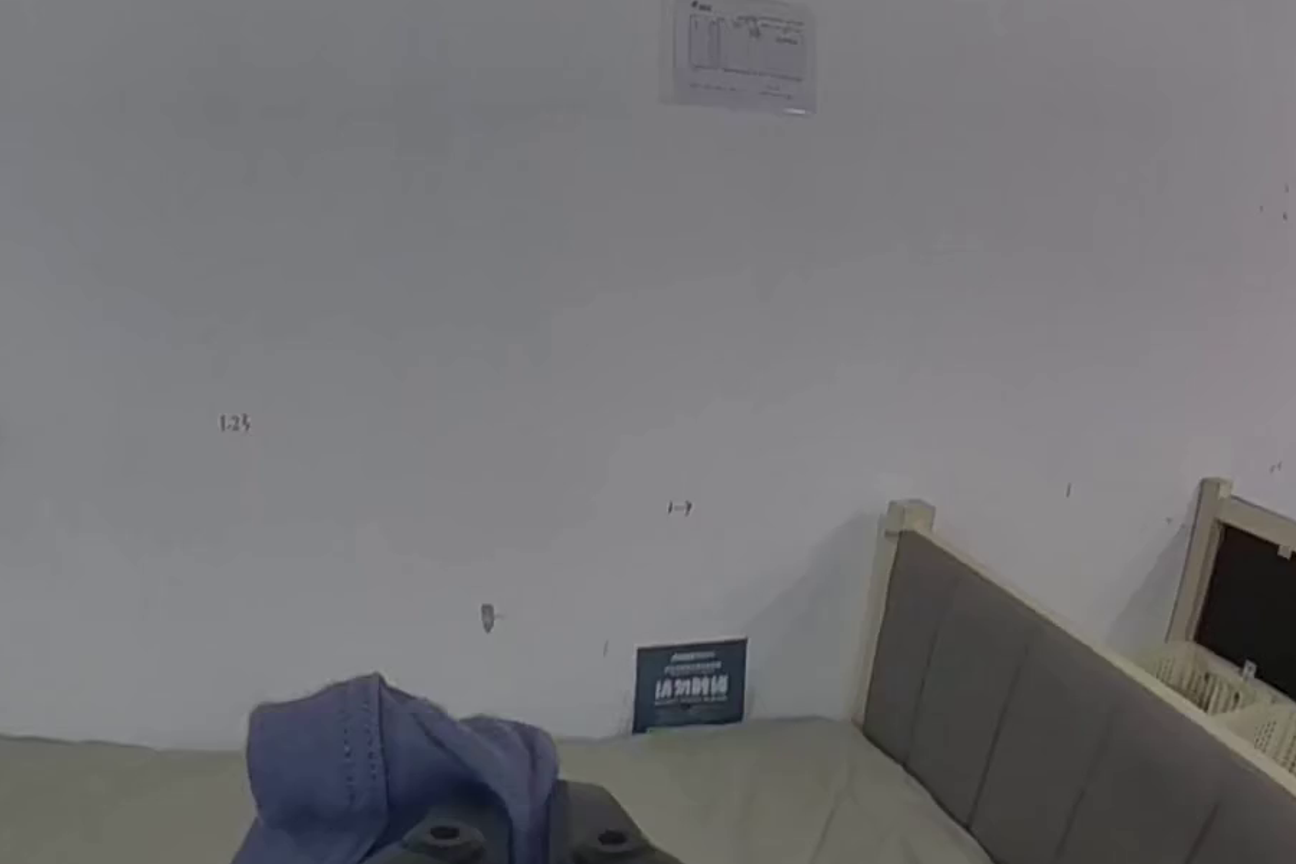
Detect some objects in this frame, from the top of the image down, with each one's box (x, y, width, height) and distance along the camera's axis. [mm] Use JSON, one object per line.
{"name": "white plastic basket", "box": [1143, 639, 131, 80], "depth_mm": 1303}
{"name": "dark blue sign card", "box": [634, 639, 113, 94], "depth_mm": 1207}

